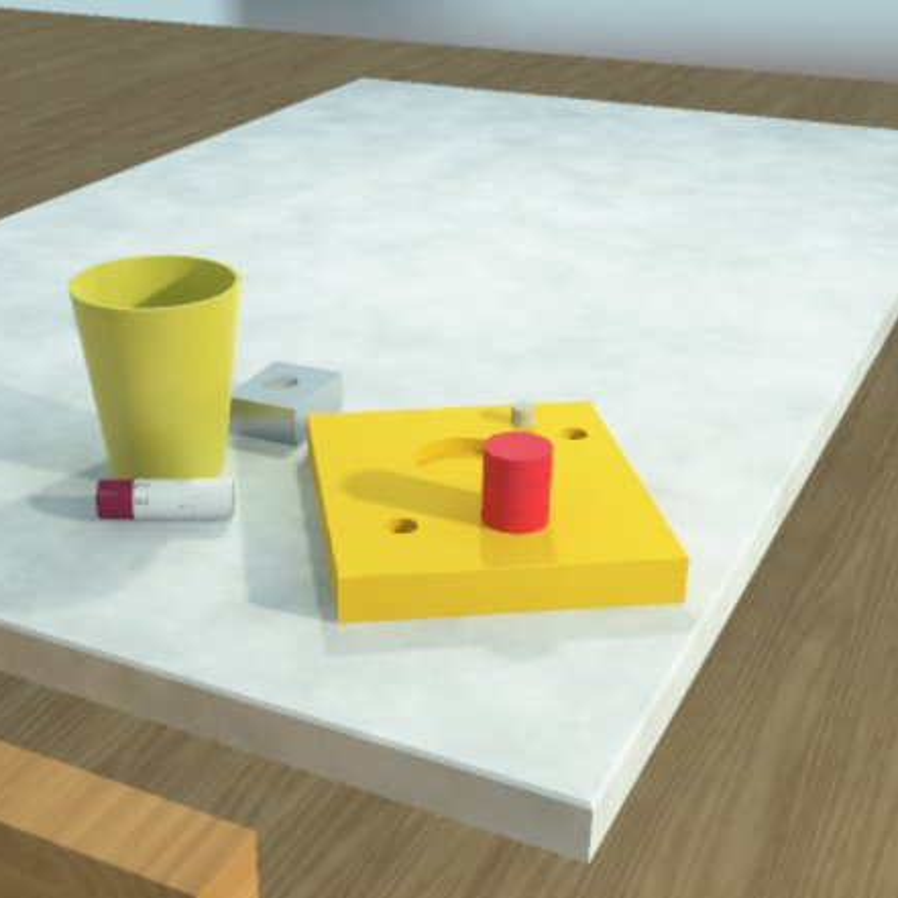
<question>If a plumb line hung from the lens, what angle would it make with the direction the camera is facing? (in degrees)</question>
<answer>~65°</answer>
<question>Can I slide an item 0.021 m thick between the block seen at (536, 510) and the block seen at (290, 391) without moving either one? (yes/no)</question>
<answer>no</answer>
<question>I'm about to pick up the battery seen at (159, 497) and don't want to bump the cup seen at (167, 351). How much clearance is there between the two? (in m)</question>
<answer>~0.018 m</answer>
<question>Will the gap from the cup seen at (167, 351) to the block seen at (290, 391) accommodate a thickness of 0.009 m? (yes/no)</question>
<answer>yes</answer>
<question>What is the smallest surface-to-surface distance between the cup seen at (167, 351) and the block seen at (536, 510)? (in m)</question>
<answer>~0.044 m</answer>
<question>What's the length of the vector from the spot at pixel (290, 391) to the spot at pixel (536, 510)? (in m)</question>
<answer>~0.215 m</answer>
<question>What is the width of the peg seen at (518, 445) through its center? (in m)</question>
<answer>~0.033 m</answer>
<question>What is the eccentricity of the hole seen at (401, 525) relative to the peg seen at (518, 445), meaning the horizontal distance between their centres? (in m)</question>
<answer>~0.056 m</answer>
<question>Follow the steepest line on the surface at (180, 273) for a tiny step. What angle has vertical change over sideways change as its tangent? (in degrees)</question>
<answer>~83°</answer>
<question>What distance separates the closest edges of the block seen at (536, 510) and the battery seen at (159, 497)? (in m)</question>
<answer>~0.043 m</answer>
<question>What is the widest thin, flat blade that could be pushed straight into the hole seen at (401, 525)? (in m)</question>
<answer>~0.016 m</answer>
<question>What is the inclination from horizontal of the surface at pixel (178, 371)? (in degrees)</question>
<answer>~83°</answer>
